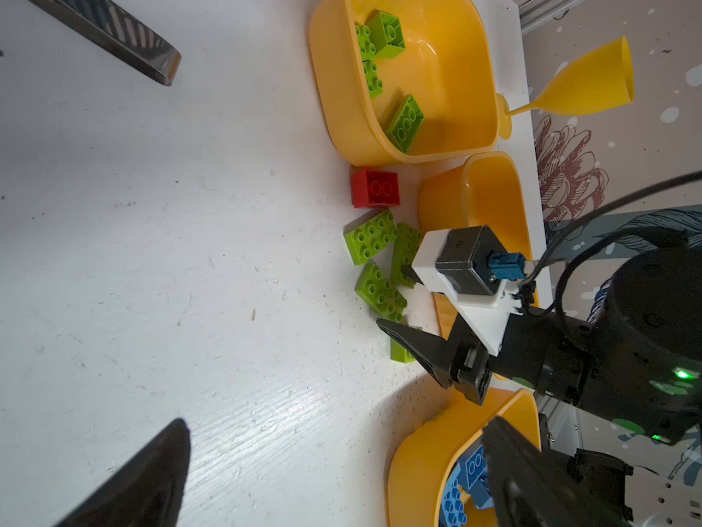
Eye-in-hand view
Of pixel <659, 145> and pixel <83, 32>, the one in front from the camera's view is pixel <83, 32>.
Of pixel <218, 376> and pixel <56, 217>, the one in front from the camera's view is pixel <56, 217>.
Of pixel <630, 265> and pixel <691, 97>, the one in front from the camera's view is pixel <630, 265>.
The depth at pixel <149, 213> is 7 inches.
A straight line from pixel <56, 217> to pixel <691, 97> would be 34 inches long.
